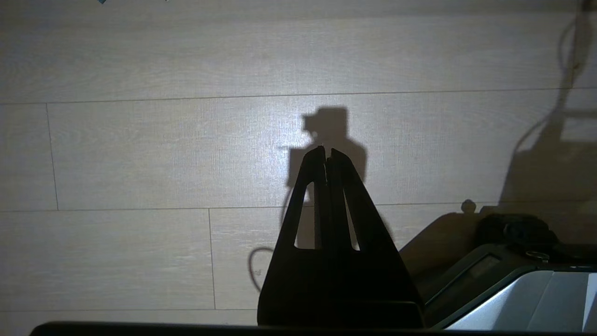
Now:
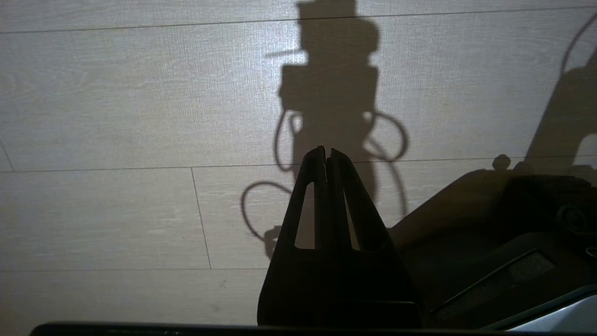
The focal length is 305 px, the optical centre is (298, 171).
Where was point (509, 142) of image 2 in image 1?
[471, 189]
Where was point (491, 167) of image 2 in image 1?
[461, 210]
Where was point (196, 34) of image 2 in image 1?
[225, 104]
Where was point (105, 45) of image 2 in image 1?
[155, 110]
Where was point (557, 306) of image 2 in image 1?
[500, 289]
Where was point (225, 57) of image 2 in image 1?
[245, 120]
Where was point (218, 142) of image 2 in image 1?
[233, 186]
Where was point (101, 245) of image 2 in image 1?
[116, 282]
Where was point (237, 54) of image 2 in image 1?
[254, 118]
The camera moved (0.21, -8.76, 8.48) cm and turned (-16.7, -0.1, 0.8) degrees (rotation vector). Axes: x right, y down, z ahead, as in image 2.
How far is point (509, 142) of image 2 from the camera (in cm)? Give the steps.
Same point in image 1: (471, 189)
Lens distortion: small
With the camera's turn undone = (471, 189) rotated by (16.7, 0.1, -0.8) degrees = (476, 96)
Shift in y = 96 − 142 = -46 px
Pixels from centre = 96 − 171 = -75 px
Depth = (focal length × move down − pixels from centre × move ahead) ÷ shift = (305 × (-8.76) − (-75) × 8.48) ÷ (-46) = (-2671.8 − (-636)) ÷ (-46) = -2035.8 ÷ (-46) = 44.3 cm
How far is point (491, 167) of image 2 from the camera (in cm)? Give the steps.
Same point in image 1: (461, 210)
Lens distortion: small
With the camera's turn undone = (461, 210) rotated by (16.7, 0.1, -0.8) degrees = (463, 118)
Shift in y = 118 − 167 = -49 px
Pixels from centre = 118 − 171 = -53 px
Depth = (focal length × move down − pixels from centre × move ahead) ÷ shift = (305 × (-8.76) − (-53) × 8.48) ÷ (-49) = (-2671.8 − (-449.44)) ÷ (-49) = -2222.36 ÷ (-49) = 45.4 cm
